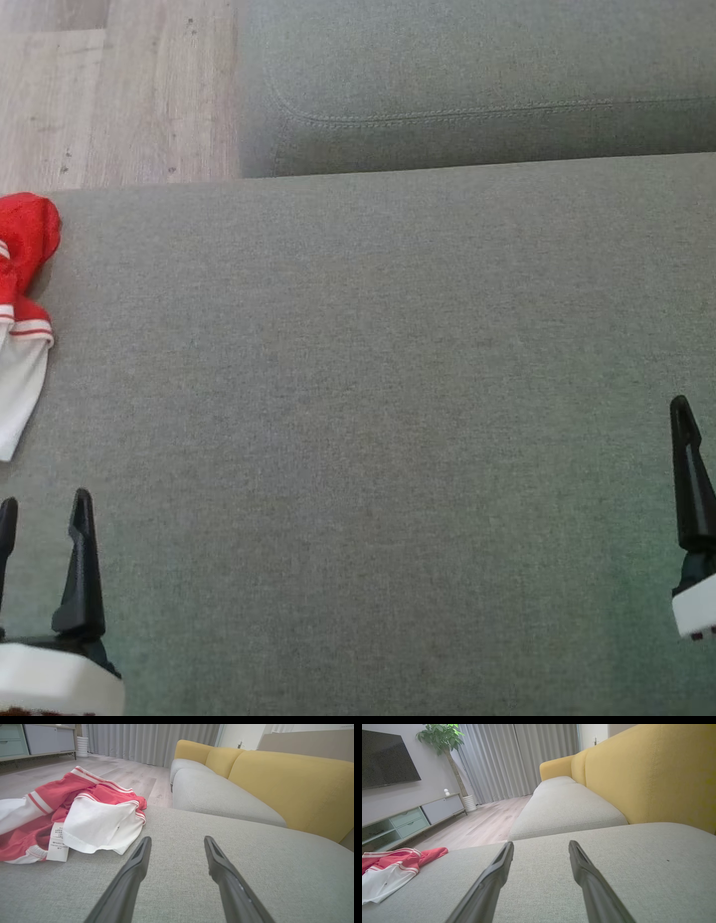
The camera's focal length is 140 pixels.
### How far is the TV cabinet near x=414, y=817 from where the picture was taken?
Around 1.89 m.

### What's the depth to the garment near x=392, y=865?
Around 0.36 m.

### So how far away from us is the potted plant near x=442, y=741 in this picture?
Around 2.65 m.

